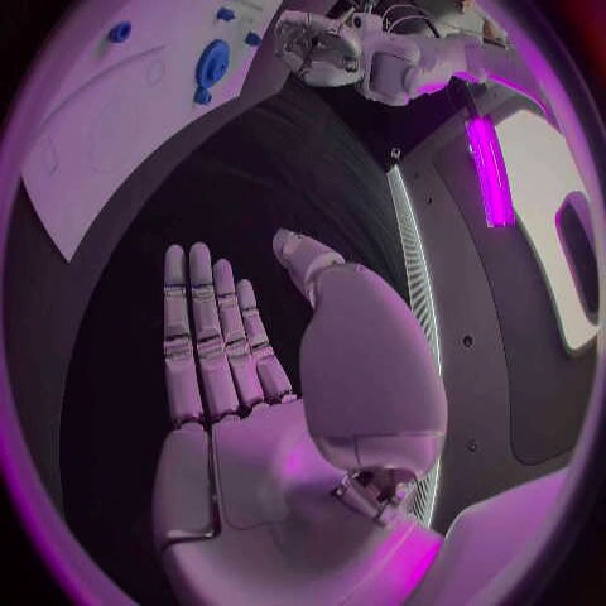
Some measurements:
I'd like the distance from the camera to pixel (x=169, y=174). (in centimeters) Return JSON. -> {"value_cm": 20.9}
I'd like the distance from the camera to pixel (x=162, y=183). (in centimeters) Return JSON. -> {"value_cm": 19.9}
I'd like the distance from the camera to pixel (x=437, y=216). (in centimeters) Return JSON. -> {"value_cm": 136.1}
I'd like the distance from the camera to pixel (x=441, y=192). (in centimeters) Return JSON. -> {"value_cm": 136.3}
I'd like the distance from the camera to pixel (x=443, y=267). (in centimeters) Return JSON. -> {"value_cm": 119.2}
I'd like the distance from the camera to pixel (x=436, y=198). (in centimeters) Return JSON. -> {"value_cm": 141.6}
